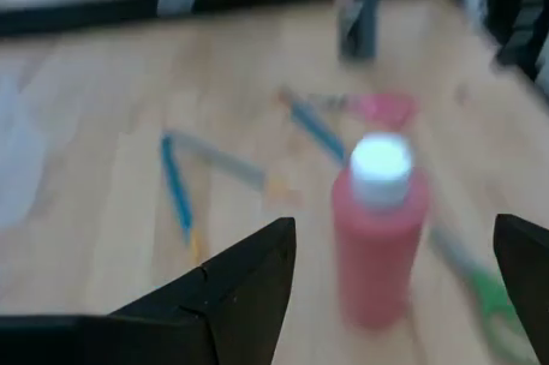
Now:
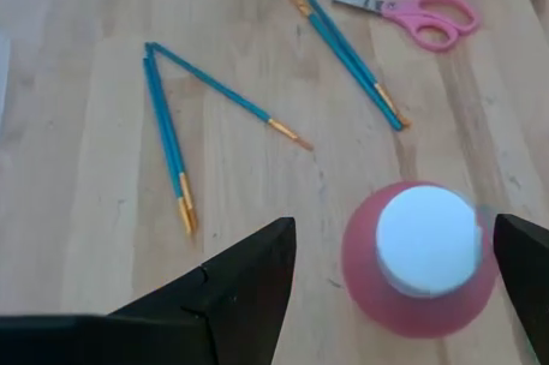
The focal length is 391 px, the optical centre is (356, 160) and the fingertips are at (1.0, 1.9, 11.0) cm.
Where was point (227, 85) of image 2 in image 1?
[229, 162]
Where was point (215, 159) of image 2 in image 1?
[220, 216]
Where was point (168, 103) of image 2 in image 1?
[181, 176]
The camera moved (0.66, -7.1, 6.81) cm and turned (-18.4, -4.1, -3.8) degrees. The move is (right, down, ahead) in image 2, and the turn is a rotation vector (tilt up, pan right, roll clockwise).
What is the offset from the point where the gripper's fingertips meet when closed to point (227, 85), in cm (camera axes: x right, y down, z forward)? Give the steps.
In image 1: (229, 162)
Lens distortion: small
With the camera's turn undone = (229, 162) rotated by (18.4, 4.1, 3.8) degrees = (258, 25)
Shift in y = 25 − 85 = -60 px
Pixels from centre = 25 − 160 = -135 px
Depth = (focal length × move down − pixels from centre × move ahead) ÷ shift = (391 × (-7.1) − (-135) × 6.81) ÷ (-60) = (-2776.1 − (-919.35)) ÷ (-60) = -1856.75 ÷ (-60) = 30.9 cm
Right of the camera = (x − centre x) × depth ÷ focal length = (227 − 356) × 30.9 ÷ 391 = -10.2 cm
Down from the camera = (y − centre y) × depth ÷ focal length = (85 − 160) × 30.9 ÷ 391 = -5.9 cm
Offset = (right, down, depth) − fingertips = (-10.2, -5.9, 30.9) − (1.0, 1.9, 11.0) = (-11.2, -7.8, 19.9) cm
Between the fingers? no
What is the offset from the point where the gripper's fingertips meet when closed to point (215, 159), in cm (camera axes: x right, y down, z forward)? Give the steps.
In image 1: (220, 216)
Lens distortion: small
With the camera's turn undone = (220, 216) rotated by (18.4, 4.1, 3.8) degrees = (251, 81)
Shift in y = 81 − 159 = -78 px
Pixels from centre = 81 − 160 = -79 px
Depth = (focal length × move down − pixels from centre × move ahead) ÷ shift = (391 × (-7.1) − (-79) × 6.81) ÷ (-78) = (-2776.1 − (-537.99)) ÷ (-78) = -2238.11 ÷ (-78) = 28.7 cm
Right of the camera = (x − centre x) × depth ÷ focal length = (215 − 356) × 28.7 ÷ 391 = -10.3 cm
Down from the camera = (y − centre y) × depth ÷ focal length = (159 − 160) × 28.7 ÷ 391 = -0.1 cm
Offset = (right, down, depth) − fingertips = (-10.3, -0.1, 28.7) − (1.0, 1.9, 11.0) = (-11.3, -2.0, 17.7) cm
Between the fingers? no
